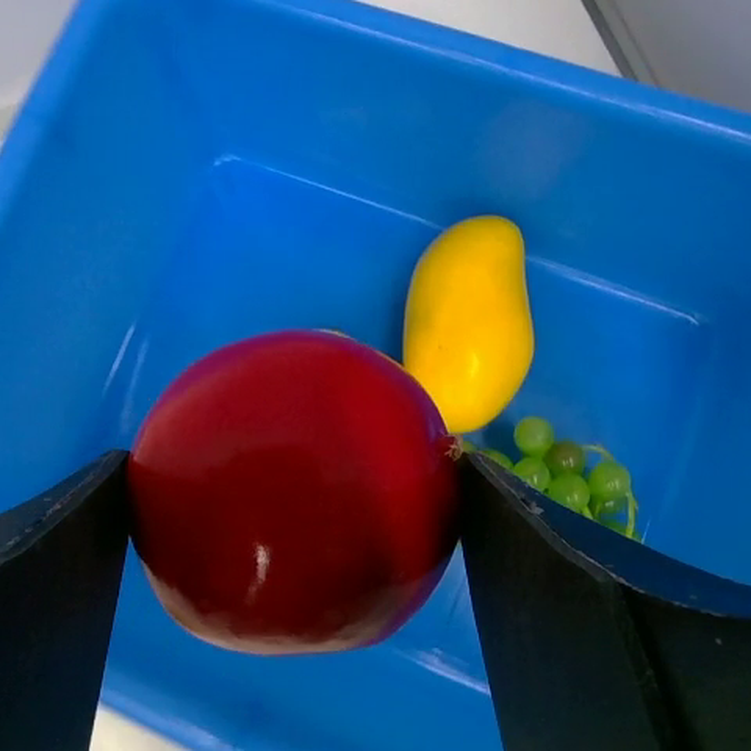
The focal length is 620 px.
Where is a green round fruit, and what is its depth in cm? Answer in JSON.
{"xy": [534, 434], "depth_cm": 30.1}
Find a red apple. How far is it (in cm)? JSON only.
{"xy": [293, 465], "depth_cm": 11.5}
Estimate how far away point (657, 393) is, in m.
0.344
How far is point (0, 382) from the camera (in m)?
0.295
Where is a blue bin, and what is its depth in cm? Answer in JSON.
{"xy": [224, 171], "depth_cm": 39.1}
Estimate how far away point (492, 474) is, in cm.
12.7
